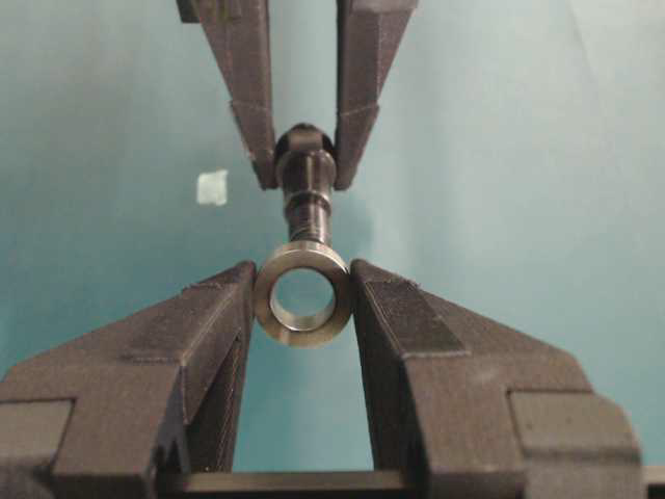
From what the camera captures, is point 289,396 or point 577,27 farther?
point 577,27

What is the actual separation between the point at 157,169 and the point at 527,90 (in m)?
0.179

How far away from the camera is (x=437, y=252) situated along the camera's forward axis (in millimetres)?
271

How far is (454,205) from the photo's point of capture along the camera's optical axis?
0.283 m

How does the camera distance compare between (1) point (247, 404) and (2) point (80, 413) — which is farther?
(1) point (247, 404)

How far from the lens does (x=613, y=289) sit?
272 millimetres

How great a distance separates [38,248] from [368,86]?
16.2 cm

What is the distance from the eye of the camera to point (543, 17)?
344mm

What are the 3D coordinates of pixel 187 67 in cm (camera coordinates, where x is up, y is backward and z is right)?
(7.8, -28.9, -5.8)

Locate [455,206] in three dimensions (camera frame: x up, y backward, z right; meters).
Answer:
(0.017, -0.283, 0.058)

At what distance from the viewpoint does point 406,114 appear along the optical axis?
30.3cm

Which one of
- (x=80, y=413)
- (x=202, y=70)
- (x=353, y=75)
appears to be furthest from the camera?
(x=202, y=70)

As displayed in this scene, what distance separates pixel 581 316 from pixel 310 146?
0.537ft

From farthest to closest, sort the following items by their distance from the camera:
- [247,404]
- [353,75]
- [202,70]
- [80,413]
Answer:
[202,70] > [247,404] > [353,75] > [80,413]

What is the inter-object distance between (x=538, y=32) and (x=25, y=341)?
0.916ft

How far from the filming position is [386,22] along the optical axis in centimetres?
13.5

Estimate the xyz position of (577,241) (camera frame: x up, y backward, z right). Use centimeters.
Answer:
(0.2, -28.1, 10.9)

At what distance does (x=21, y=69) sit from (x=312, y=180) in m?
0.189

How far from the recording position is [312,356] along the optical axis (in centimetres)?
24.2

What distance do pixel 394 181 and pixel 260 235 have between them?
65mm

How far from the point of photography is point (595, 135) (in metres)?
0.311

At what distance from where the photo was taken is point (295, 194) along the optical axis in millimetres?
147
